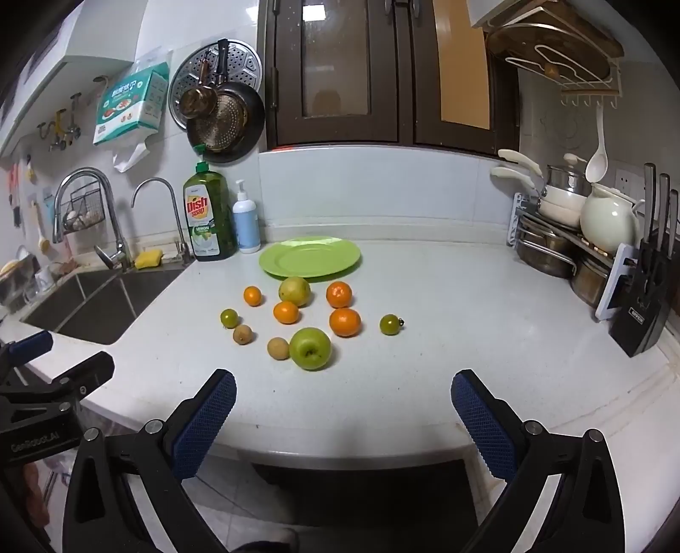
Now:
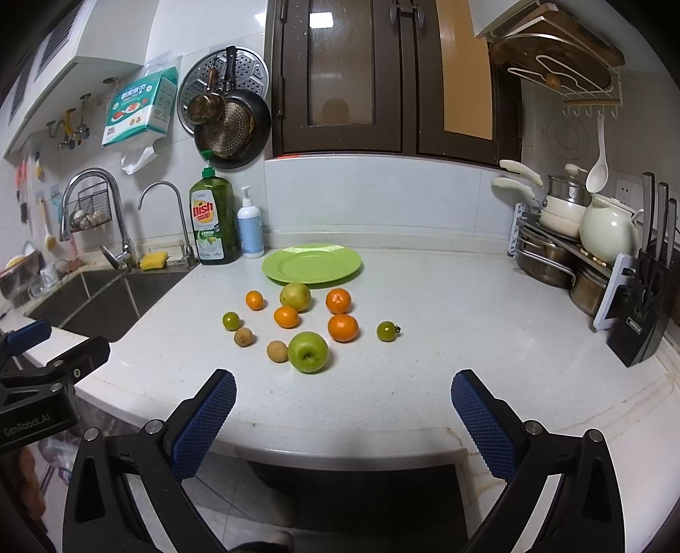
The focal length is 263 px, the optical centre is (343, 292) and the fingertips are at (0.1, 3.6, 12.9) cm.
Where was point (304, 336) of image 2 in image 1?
[305, 333]
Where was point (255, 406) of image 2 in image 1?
[256, 407]
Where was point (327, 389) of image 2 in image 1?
[331, 386]
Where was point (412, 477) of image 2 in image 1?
[419, 473]
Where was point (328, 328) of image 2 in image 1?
[329, 323]
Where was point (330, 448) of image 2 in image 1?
[335, 448]
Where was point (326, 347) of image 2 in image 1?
[328, 343]
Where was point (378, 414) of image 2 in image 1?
[384, 411]
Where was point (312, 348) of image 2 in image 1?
[314, 345]
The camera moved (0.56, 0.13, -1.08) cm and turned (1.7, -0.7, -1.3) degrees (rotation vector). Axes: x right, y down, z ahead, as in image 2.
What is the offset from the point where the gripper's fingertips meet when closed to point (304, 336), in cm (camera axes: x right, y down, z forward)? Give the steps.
In image 1: (305, 333)
Lens distortion: small
Without the rotation = (305, 333) rotated by (-1.7, 0.7, 1.3) degrees = (307, 340)
Disparity in y = 340 − 336 = 4 px, too small to triangulate
Depth ≈ 30.9 cm
Right of the camera ≈ -4.7 cm
Down from the camera ≈ 5.3 cm
Offset = (right, down, depth) − fingertips = (-4.7, 5.3, 30.9) − (0.1, 3.6, 12.9) = (-4.8, 1.7, 18.0) cm
Between the fingers? no
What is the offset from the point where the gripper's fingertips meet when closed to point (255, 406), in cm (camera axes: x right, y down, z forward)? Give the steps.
In image 1: (256, 407)
Lens distortion: too large to triangulate
Depth ≈ 26.6 cm
Right of the camera ≈ -10.0 cm
Down from the camera ≈ 12.9 cm
Offset = (right, down, depth) − fingertips = (-10.0, 12.9, 26.6) − (0.1, 3.6, 12.9) = (-10.1, 9.3, 13.7) cm
Between the fingers? no
